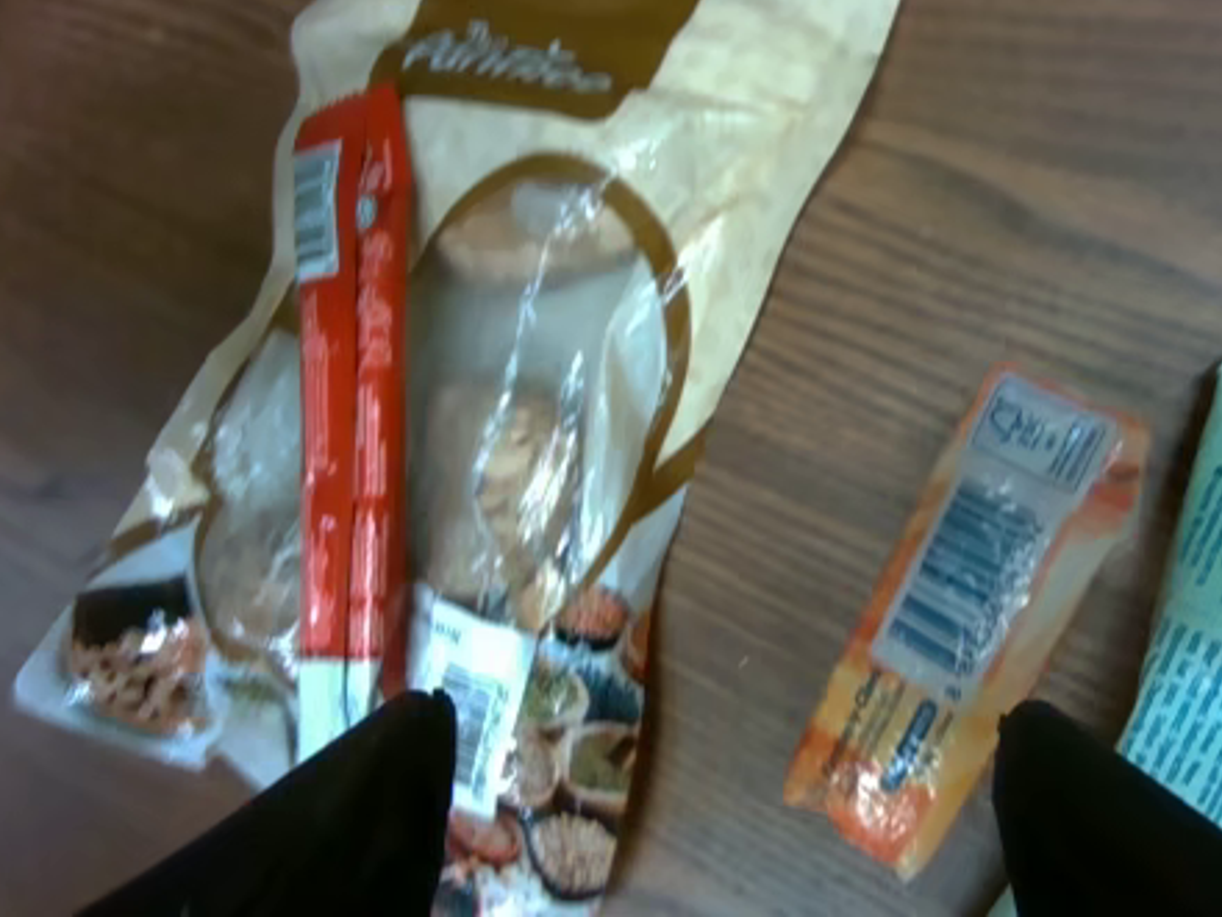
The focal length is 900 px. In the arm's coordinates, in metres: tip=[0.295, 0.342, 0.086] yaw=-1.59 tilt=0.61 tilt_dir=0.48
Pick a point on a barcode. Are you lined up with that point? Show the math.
Barcode: pixel (315, 162)
Going straight down, the gripper lands at: (881, 630)
Offset right in the picture ≈ -0.125 m
Offset up in the picture ≈ 0.103 m
Picture right, in the arm's axes = (cos(yaw), sin(yaw)) = (cos(-1.59), sin(-1.59)) = (-0.019, -1.000)
Picture up, in the arm's axes = (-sin(yaw), cos(yaw)) = (1.000, -0.019)
Move = offset right × picture right + offset up × picture up = -0.125 × (-0.019, -1.000) + 0.103 × (1.000, -0.019) = (0.105, 0.123) m
Target = tip + move = (0.295, 0.342) + (0.105, 0.123) = (0.400, 0.465) m
Distance to move = √(0.105² + 0.123²) = 0.162 m
Lined up (within 0.02 m)? 0.162 ≥ 0.02, so no
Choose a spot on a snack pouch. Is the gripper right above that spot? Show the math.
Snack pouch: pixel (1031, 496)
Going straight down, the gripper lands at: (881, 630)
Offset right in the picture ≈ 0.029 m
Offset up in the picture ≈ 0.027 m
Picture right, in the arm's axes = (cos(yaw), sin(yaw)) = (cos(-1.59), sin(-1.59)) = (-0.019, -1.000)
Picture up, in the arm's axes = (-sin(yaw), cos(yaw)) = (1.000, -0.019)
Move = offset right × picture right + offset up × picture up = 0.029 × (-0.019, -1.000) + 0.027 × (1.000, -0.019) = (0.026, -0.030) m
Target = tip + move = (0.295, 0.342) + (0.026, -0.030) = (0.321, 0.312) m
Distance to move = √(0.026² + (-0.030)²) = 0.040 m
Lined up (within 0.02 m)? 0.040 ≥ 0.02, so no
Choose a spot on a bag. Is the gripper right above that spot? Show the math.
Bag: pixel (623, 65)
Going straight down, the gripper lands at: (881, 630)
Offset right in the picture ≈ -0.052 m
Offset up in the picture ≈ 0.120 m
Picture right, in the arm's axes = (cos(yaw), sin(yaw)) = (cos(-1.59), sin(-1.59)) = (-0.019, -1.000)
Picture up, in the arm's axes = (-sin(yaw), cos(yaw)) = (1.000, -0.019)
Move = offset right × picture right + offset up × picture up = -0.052 × (-0.019, -1.000) + 0.120 × (1.000, -0.019) = (0.121, 0.050) m
Target = tip + move = (0.295, 0.342) + (0.121, 0.050) = (0.416, 0.392) m
Distance to move = √(0.121² + 0.050²) = 0.131 m
Lined up (within 0.02 m)? 0.131 ≥ 0.02, so no
